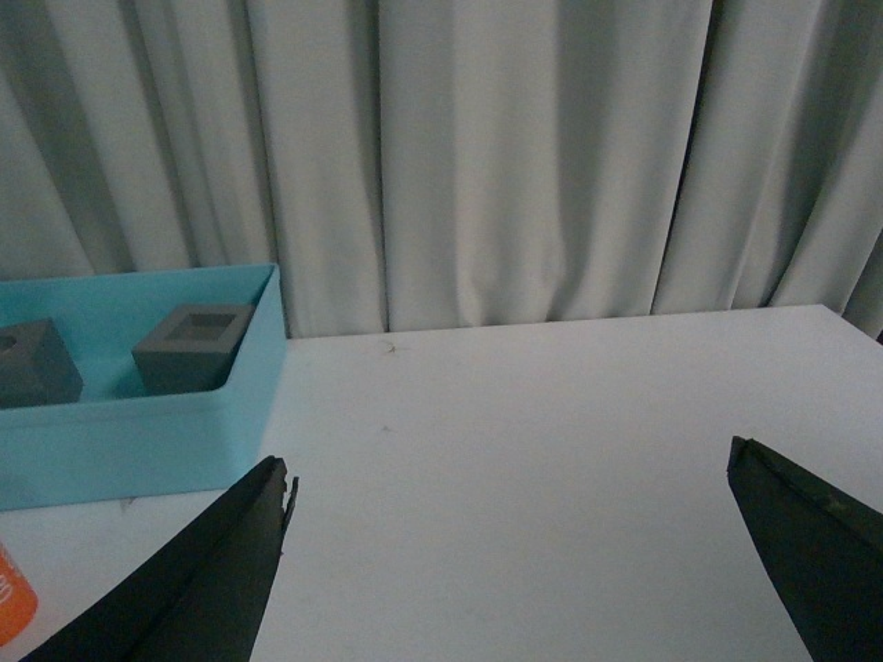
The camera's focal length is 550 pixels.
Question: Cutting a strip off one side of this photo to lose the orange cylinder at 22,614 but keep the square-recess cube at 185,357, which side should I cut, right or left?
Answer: left

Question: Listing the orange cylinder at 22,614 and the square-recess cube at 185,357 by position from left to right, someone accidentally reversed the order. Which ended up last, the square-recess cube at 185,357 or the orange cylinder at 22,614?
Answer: the orange cylinder

